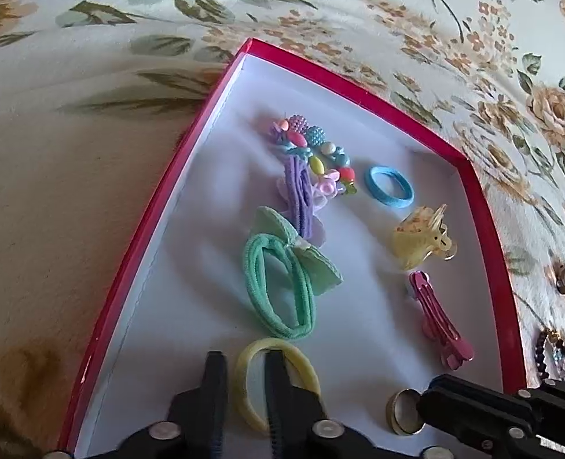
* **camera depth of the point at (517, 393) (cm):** 13.0
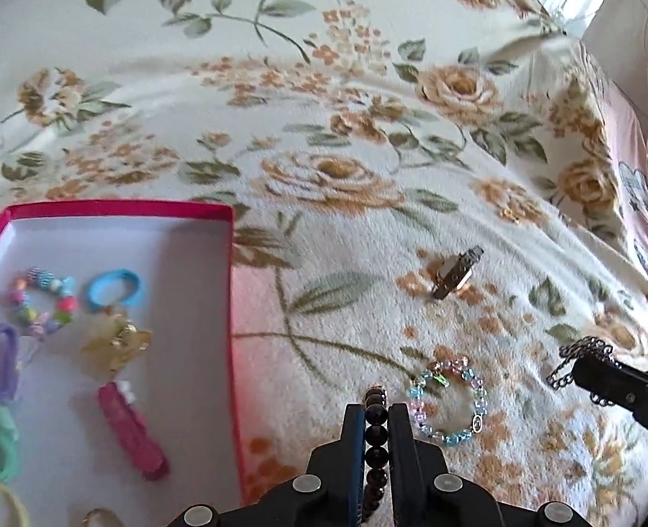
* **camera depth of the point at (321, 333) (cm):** 23.5
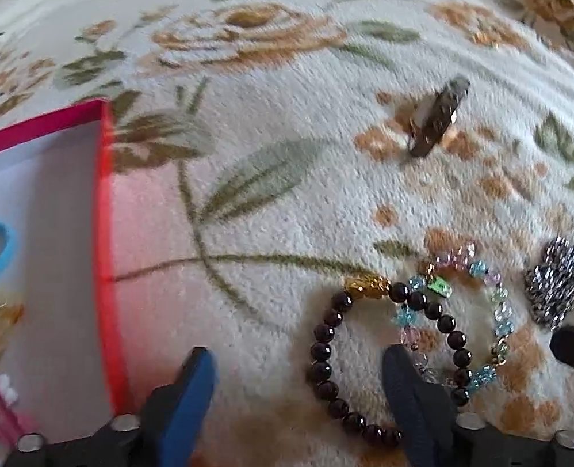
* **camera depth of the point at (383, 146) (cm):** 19.3
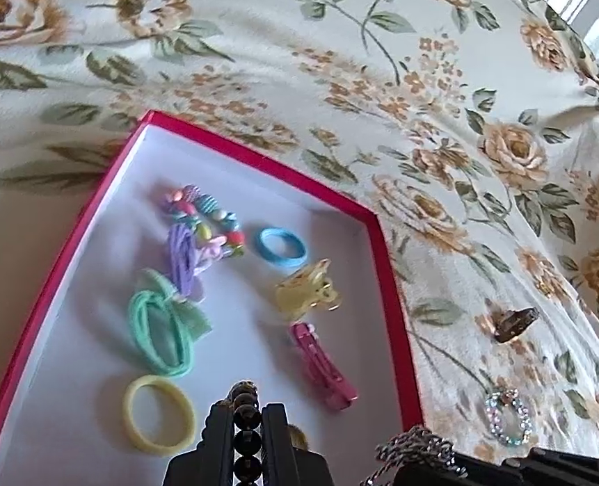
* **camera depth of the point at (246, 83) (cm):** 49.7
